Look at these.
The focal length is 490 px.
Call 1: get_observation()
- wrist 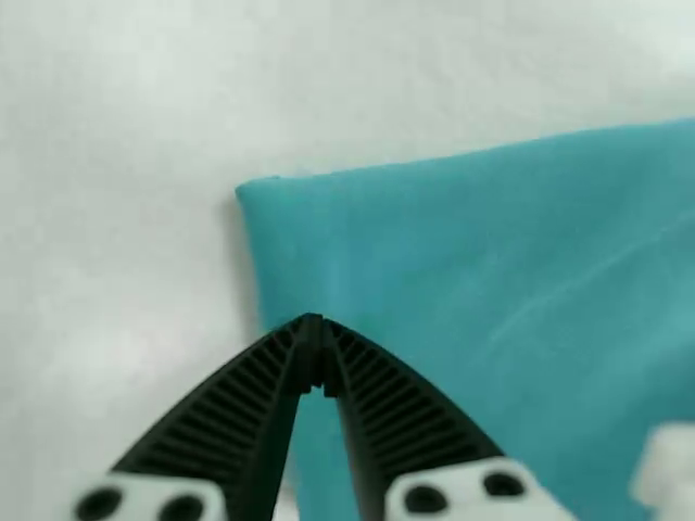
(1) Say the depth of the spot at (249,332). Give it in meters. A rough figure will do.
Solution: about 0.16 meters
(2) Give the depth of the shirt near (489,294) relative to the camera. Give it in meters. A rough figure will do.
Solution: about 0.15 meters
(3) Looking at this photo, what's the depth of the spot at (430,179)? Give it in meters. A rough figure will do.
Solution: about 0.15 meters
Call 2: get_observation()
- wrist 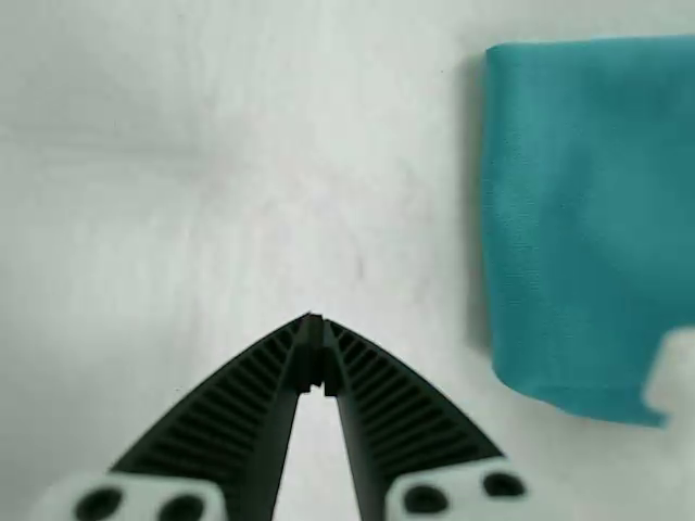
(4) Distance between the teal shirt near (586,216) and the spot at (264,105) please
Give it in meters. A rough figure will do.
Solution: about 0.12 meters
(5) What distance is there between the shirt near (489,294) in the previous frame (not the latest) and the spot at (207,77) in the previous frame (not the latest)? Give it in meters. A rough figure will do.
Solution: about 0.11 meters
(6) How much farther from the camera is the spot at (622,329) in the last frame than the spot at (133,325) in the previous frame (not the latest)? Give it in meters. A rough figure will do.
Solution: 0.03 meters
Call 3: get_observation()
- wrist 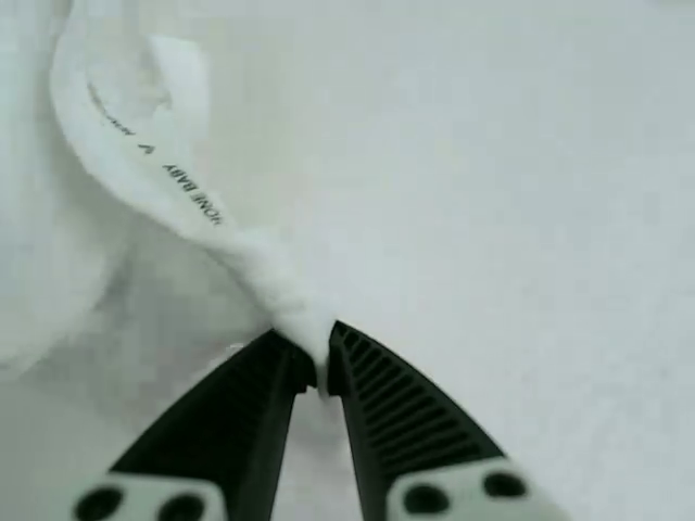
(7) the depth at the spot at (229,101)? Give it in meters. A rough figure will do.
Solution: about 0.19 meters
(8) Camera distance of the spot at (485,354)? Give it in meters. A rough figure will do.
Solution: about 0.19 meters
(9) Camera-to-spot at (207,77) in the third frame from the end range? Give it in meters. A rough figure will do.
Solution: about 0.15 meters
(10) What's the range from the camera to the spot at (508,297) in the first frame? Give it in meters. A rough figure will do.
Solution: about 0.15 meters
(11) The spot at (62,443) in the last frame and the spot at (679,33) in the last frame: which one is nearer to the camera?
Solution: the spot at (679,33) in the last frame
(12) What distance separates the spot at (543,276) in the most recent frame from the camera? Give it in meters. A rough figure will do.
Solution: about 0.19 meters
